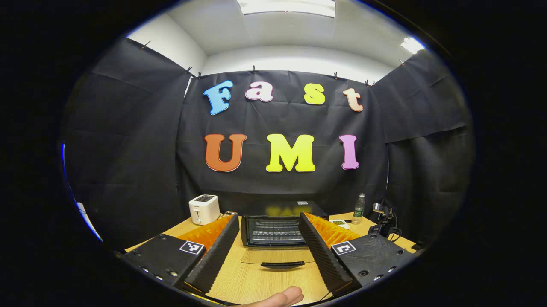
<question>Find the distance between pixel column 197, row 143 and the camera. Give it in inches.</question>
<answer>34.6 in.</answer>
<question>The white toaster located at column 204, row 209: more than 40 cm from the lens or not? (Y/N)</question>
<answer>Y.</answer>
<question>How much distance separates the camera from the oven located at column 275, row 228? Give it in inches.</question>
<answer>22.1 in.</answer>
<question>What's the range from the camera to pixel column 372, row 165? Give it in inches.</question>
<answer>34.1 in.</answer>
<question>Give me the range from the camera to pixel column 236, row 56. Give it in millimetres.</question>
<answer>1147 mm.</answer>
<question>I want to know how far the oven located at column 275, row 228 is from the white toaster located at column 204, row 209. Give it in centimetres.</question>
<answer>36.0 cm.</answer>
